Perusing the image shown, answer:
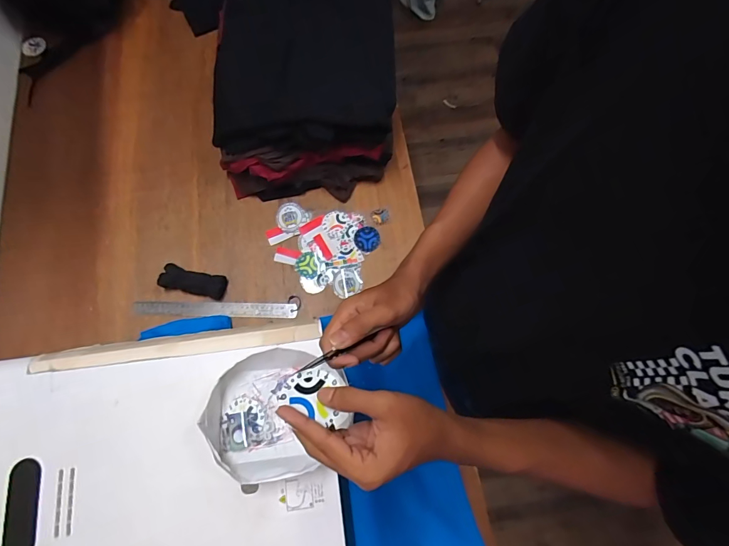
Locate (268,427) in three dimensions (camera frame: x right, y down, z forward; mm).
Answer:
(-134, 216, 532)

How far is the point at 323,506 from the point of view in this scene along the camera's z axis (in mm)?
517

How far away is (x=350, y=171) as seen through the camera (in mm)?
803

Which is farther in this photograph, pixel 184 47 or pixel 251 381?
pixel 184 47

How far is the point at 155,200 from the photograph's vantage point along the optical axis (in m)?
0.811

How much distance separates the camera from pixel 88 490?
1.704 ft

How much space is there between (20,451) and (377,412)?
54.0 centimetres

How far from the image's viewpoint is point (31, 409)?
53.6cm

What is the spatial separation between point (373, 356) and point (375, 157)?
504 millimetres

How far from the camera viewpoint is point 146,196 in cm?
80.9

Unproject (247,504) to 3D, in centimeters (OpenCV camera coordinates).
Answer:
(-16.0, 31.7, 51.8)

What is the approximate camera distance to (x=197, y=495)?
1.725ft

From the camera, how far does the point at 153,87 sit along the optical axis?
0.899 metres

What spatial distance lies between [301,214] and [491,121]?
1.339 m

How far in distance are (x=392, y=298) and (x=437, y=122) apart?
5.448 ft

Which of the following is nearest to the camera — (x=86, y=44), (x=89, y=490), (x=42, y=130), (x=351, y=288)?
(x=89, y=490)

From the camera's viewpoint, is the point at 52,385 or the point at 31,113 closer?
the point at 52,385

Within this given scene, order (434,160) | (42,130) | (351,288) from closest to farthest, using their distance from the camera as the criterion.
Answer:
1. (351,288)
2. (42,130)
3. (434,160)

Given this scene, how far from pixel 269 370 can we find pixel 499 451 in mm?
342

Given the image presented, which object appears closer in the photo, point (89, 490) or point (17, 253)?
point (89, 490)

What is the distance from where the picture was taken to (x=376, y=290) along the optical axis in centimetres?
40.8

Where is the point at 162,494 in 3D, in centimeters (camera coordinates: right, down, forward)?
(-28.1, 30.7, 52.6)

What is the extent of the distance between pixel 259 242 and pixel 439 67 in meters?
1.587
